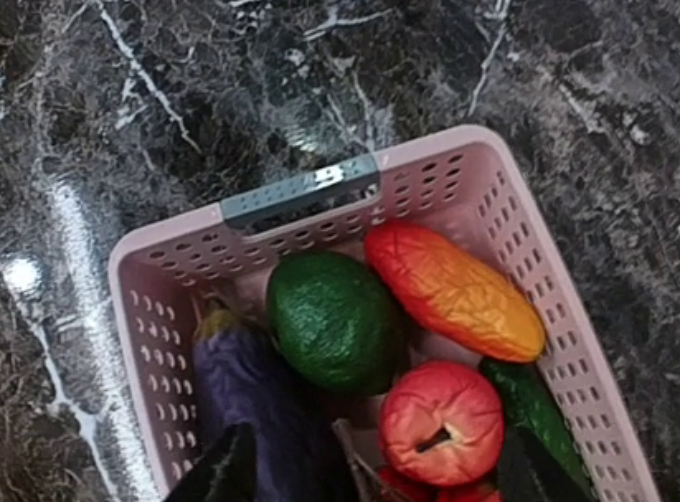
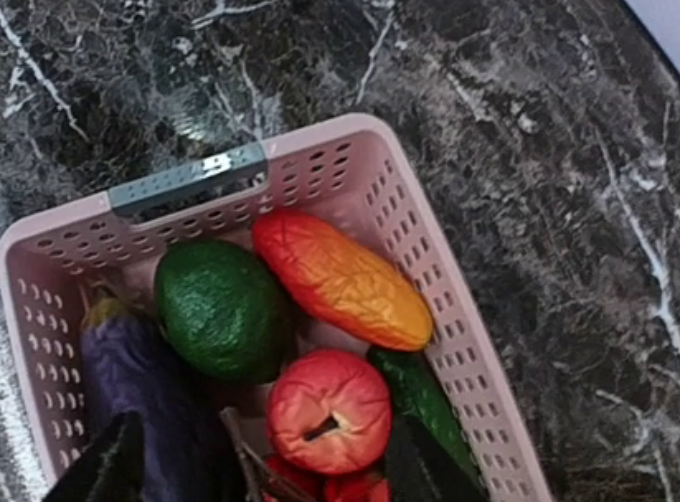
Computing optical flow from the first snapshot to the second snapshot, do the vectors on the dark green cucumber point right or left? Left.
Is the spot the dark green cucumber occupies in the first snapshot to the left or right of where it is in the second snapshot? Right.
